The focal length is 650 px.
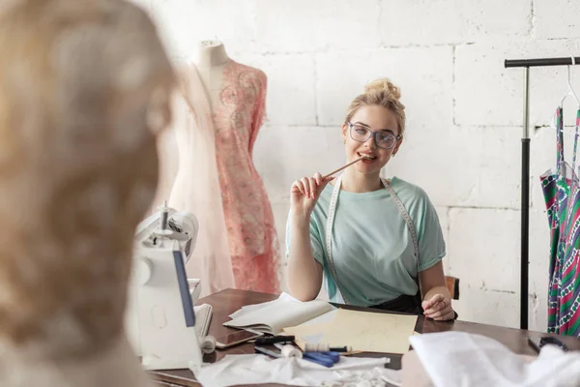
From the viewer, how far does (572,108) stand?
2.42 m

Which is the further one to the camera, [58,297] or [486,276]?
[486,276]

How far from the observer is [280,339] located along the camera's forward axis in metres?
1.46

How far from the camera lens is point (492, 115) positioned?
2.56m

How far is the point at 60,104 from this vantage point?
0.39 meters

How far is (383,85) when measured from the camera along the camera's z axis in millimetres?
2076

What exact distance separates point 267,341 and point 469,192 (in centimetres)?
148

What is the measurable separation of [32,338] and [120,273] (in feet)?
0.22

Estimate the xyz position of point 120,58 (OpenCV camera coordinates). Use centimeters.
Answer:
(-10, -8, 40)

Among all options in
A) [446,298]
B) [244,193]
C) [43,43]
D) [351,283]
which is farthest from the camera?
[244,193]

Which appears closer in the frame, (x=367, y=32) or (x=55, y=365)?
(x=55, y=365)

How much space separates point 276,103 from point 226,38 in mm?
416

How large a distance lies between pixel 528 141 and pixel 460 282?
840 mm

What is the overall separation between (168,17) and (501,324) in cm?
213

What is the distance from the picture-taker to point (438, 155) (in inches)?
106

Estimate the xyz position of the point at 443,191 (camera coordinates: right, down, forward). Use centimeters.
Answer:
(64, -1, 271)

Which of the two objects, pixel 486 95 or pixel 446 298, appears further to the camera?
pixel 486 95

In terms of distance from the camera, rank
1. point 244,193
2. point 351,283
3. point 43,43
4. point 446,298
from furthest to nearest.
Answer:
point 244,193 → point 351,283 → point 446,298 → point 43,43

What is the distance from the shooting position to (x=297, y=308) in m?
1.66

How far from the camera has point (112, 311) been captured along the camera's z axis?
0.44 meters

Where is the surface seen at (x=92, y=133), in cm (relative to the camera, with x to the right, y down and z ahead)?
(-12, -4, 40)

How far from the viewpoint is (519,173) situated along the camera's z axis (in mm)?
2553

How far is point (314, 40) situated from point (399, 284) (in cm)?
134
